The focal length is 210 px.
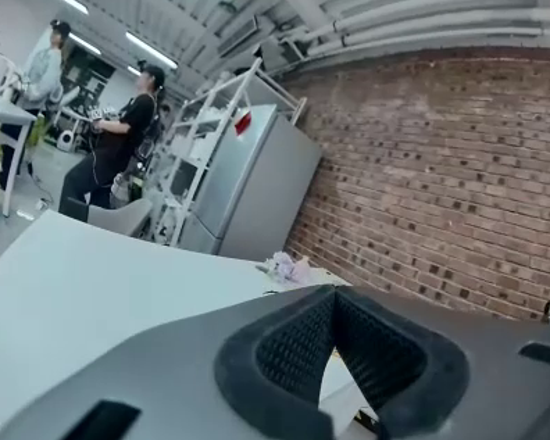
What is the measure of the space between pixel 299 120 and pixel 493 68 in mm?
1717

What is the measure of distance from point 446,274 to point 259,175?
115.9 cm

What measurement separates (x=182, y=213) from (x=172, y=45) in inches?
151.07

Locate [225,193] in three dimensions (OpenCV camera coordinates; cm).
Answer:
(-29.4, -15.1, 126.5)

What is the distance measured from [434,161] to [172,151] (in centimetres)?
298.0

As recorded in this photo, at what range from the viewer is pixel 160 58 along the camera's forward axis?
3.422 metres

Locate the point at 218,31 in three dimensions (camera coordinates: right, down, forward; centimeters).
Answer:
(-104.2, -275.7, 246.9)

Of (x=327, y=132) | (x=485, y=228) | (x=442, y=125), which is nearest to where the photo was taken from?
(x=485, y=228)

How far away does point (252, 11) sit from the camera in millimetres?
1847

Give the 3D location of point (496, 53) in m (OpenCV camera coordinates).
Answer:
(1.411, -1.084, 0.595)

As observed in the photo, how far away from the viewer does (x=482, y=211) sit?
70.2 cm

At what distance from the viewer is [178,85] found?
4.581 meters

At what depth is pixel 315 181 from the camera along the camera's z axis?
157.0 cm

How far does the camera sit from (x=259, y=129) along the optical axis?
46.46 inches

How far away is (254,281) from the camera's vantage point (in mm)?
729

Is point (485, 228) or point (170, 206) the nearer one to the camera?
point (485, 228)

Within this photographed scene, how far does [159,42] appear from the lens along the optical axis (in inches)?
127.11

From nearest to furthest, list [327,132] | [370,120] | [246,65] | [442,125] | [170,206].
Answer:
[442,125] < [370,120] < [327,132] < [170,206] < [246,65]

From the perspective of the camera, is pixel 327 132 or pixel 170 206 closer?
pixel 327 132

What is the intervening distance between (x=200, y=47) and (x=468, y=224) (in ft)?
14.511

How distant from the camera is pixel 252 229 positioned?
1353 millimetres

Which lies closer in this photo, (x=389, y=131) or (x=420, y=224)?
(x=420, y=224)

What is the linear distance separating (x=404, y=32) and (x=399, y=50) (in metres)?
0.280
